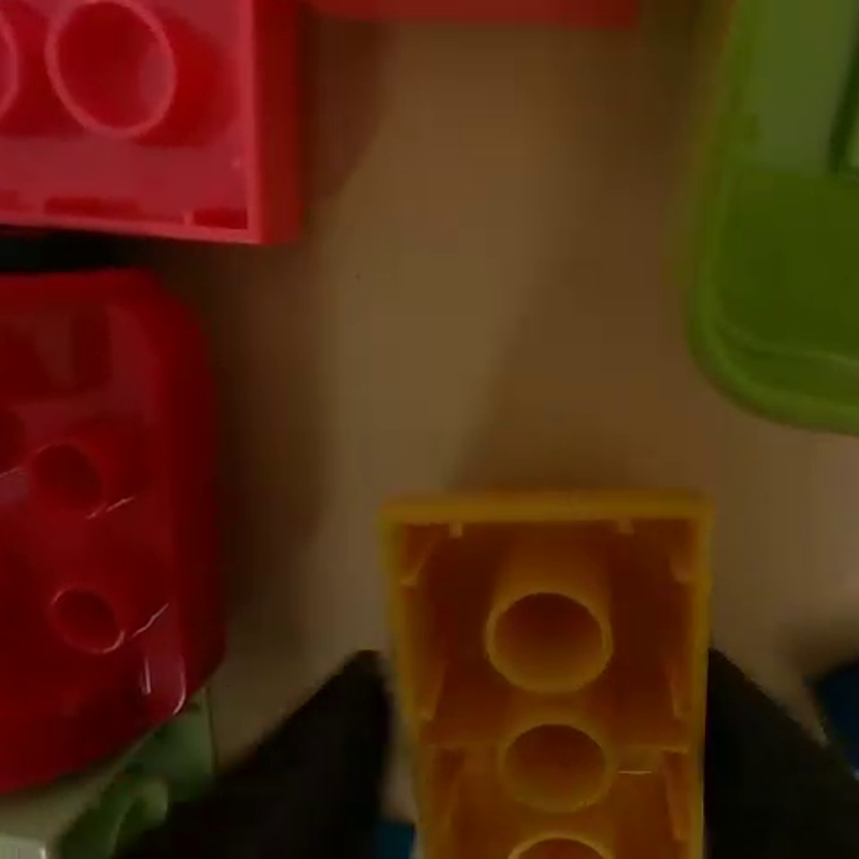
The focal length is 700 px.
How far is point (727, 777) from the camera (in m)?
0.08
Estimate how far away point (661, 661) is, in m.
0.08
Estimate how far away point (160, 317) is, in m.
0.07
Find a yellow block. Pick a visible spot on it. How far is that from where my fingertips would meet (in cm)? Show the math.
Where the fingertips would meet: at (534, 689), depth ≈ 9.5 cm
Yellow block: at (555, 700), depth ≈ 7.7 cm
Ahead = object depth − fingertip depth = 7.7 − 9.5 = -1.8 cm
Right of the fingertips ≈ 0.2 cm
Down from the fingertips ≈ -0.5 cm
Total distance = √(ahead² + right² + down²) = √((-1.8)² + 0.2² + (-0.5)²) = 1.9 cm
